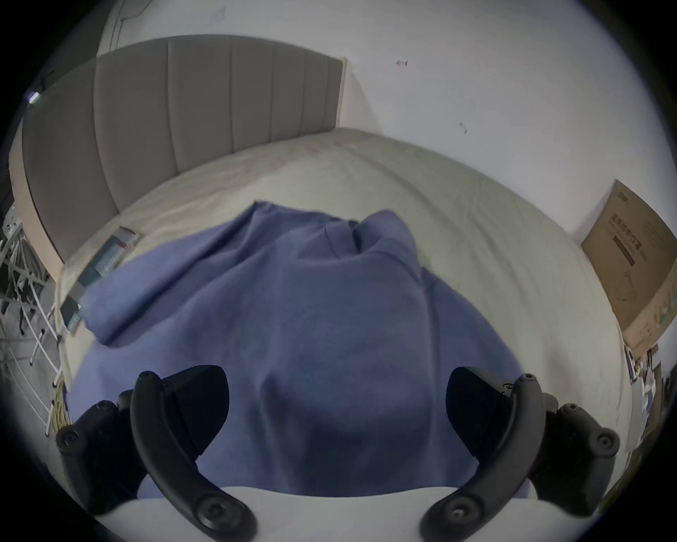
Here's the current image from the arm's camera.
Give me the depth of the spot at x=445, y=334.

12.9 centimeters

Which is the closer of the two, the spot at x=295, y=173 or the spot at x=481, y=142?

the spot at x=295, y=173

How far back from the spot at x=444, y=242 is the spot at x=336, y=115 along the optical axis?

53.4 centimeters

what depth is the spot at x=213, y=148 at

35.6 centimeters

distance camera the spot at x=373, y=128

79.7 centimeters

